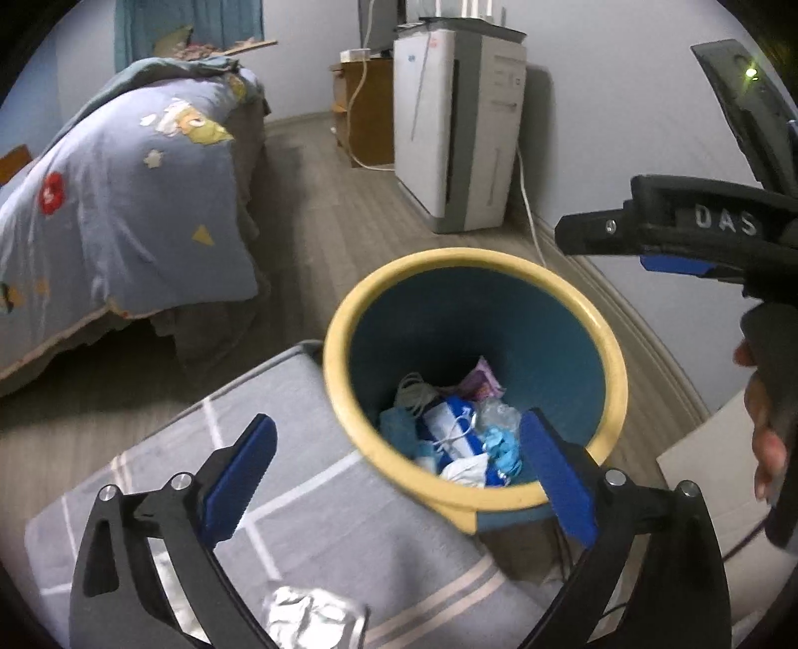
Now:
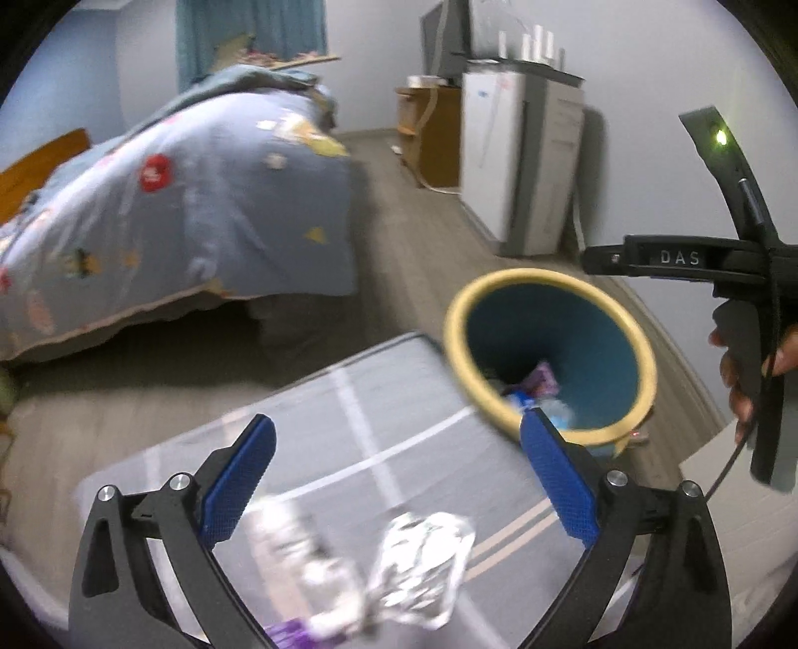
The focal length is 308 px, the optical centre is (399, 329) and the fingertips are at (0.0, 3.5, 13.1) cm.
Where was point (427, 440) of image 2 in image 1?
[306, 496]
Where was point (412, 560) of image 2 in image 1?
[293, 643]
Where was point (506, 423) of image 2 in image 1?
[397, 479]
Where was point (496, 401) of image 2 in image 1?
[381, 444]
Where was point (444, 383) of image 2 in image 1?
[325, 418]
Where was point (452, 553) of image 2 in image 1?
[337, 640]
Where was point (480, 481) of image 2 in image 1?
[376, 548]
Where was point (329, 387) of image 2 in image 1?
[204, 424]
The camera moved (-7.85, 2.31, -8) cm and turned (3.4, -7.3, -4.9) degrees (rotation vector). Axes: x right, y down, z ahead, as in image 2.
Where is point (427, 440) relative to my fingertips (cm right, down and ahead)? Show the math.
Match in image 1: (306, 496)
Lens distortion: too large to triangulate
Depth by eye ~ 26.8 cm
Right of the camera ~ 2.5 cm
Down from the camera ~ 10.1 cm
Offset = (right, down, depth) - fingertips = (2.5, 10.1, 26.8) - (0.0, 3.5, 13.1) = (2.5, 6.6, 13.7) cm
Between the fingers? no
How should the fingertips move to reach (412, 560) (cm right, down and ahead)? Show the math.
Match in image 1: (293, 643)
Lens distortion: too large to triangulate
Depth by eye ~ 18.5 cm
Right of the camera ~ 1.0 cm
Down from the camera ~ 17.5 cm
Offset = (right, down, depth) - fingertips = (1.0, 17.5, 18.5) - (0.0, 3.5, 13.1) = (1.0, 14.0, 5.4) cm
Between the fingers? no
